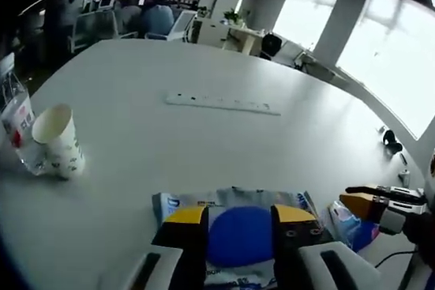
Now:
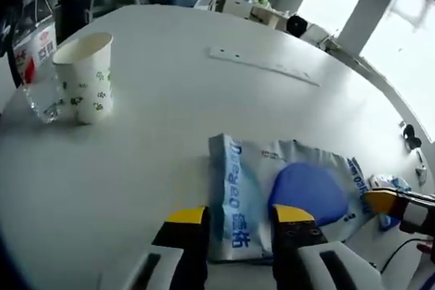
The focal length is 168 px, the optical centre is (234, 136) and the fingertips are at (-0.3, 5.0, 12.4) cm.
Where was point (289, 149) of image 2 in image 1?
[227, 196]
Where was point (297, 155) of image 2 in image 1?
[236, 200]
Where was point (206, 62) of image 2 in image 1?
[165, 109]
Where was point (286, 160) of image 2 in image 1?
[225, 205]
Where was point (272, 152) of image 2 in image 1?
[209, 201]
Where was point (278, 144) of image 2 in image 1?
[215, 193]
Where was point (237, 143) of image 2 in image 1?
[174, 197]
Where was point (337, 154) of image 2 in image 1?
[285, 191]
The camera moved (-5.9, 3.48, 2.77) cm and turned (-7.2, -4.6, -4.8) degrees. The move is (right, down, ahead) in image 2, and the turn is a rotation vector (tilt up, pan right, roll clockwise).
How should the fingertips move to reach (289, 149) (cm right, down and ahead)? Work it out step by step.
Same point in image 1: (227, 196)
Lens distortion: small
With the camera's turn undone = (227, 196) rotated by (7.2, 4.6, 4.8) degrees = (237, 173)
Parallax in x = 237 − 289 = -52 px
Pixels from centre = 237 − 234 = 3 px
Depth = (focal length × move right − pixels from centre × move ahead) / parallax = (168 × (-5.9) − 3 × 2.77) / (-52) = (-991.2 − 8.31) / (-52) = -999.51 / (-52) = 19.2 cm
Right of the camera ≈ 6.5 cm
Down from the camera ≈ 1.5 cm
Offset = (right, down, depth) − fingertips = (6.5, 1.5, 19.2) − (-0.3, 5.0, 12.4) = (6.8, -3.5, 6.8) cm
Between the fingers? no
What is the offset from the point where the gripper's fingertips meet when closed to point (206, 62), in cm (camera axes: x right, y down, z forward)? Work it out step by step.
Same point in image 1: (165, 109)
Lens distortion: too large to triangulate
Depth by eye ≈ 27.4 cm
Right of the camera ≈ -5.0 cm
Down from the camera ≈ -13.3 cm
Offset = (right, down, depth) − fingertips = (-5.0, -13.3, 27.4) − (-0.3, 5.0, 12.4) = (-4.7, -18.3, 15.0) cm
Between the fingers? no
